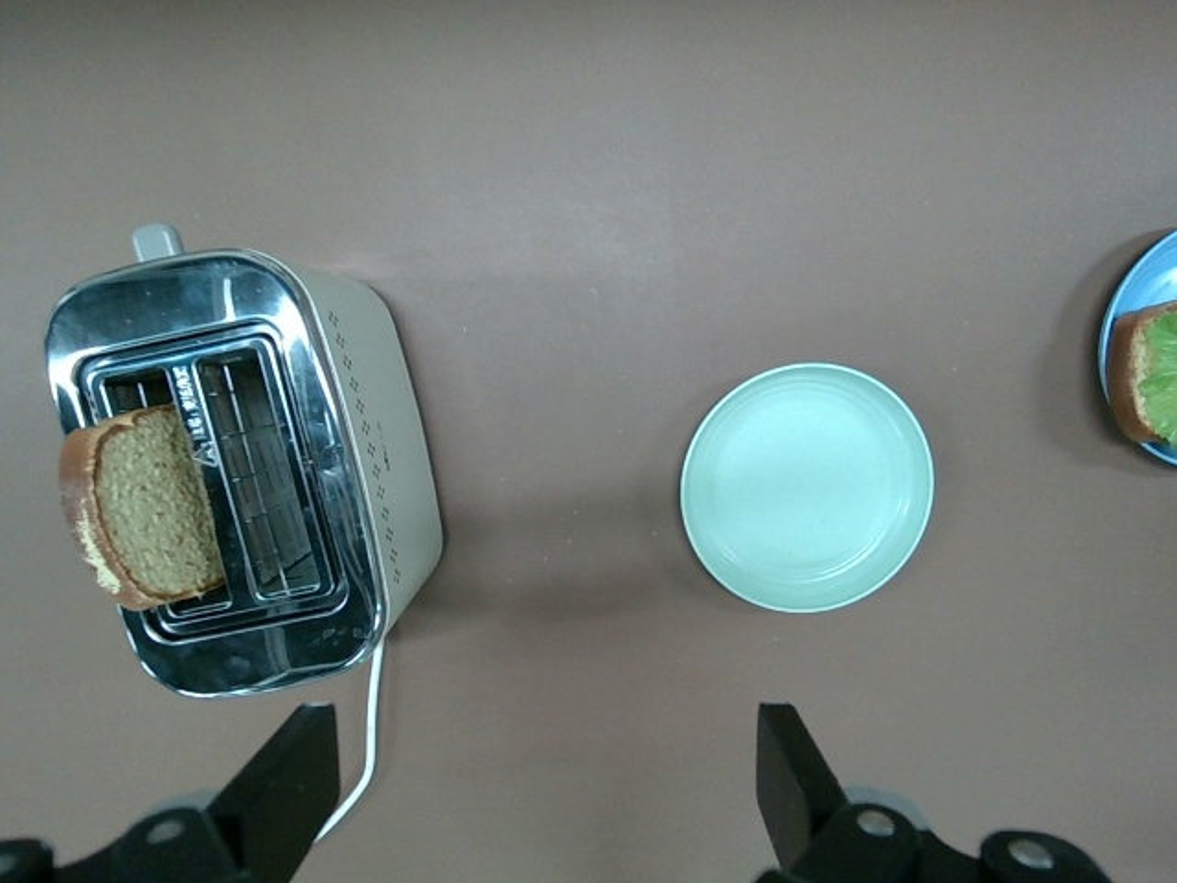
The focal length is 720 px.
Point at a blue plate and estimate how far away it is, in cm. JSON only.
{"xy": [806, 470], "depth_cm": 57.0}
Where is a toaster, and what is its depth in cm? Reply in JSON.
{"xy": [276, 357], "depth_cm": 38.3}
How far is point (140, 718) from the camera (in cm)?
60.8
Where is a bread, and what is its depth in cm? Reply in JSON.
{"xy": [133, 488], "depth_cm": 37.1}
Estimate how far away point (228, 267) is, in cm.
37.4
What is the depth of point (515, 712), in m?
0.61
